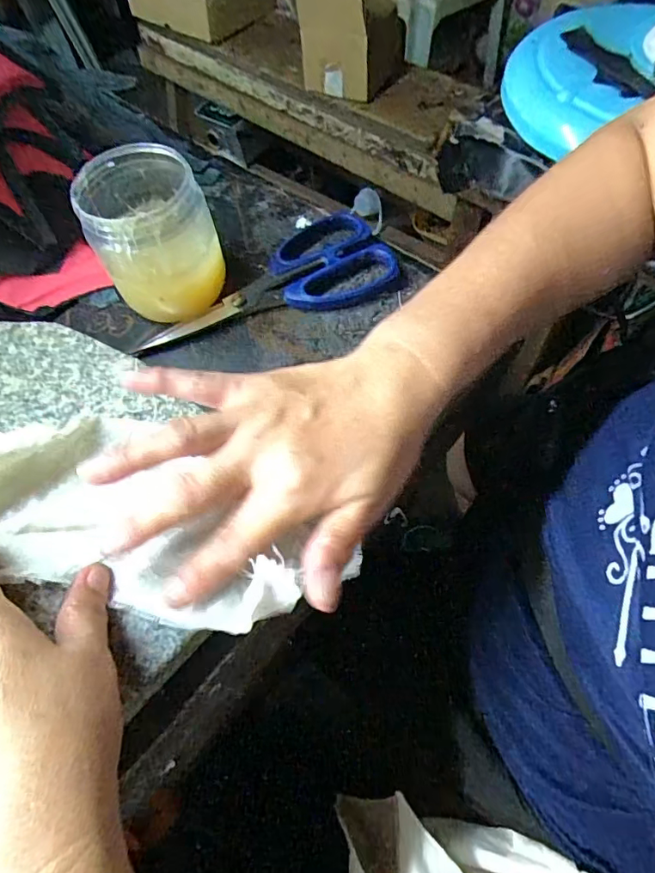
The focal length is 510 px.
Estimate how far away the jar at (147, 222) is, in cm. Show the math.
Endpoints: (110, 149), (195, 318)
Real size: about 12.3 cm
Size in pixels = sqrt((195 - 110)^2 + (318 - 149)^2) = 189 px
Depth = focal length * real size / size in pixels = 510 * 12.3 / 189 = 33.2 cm
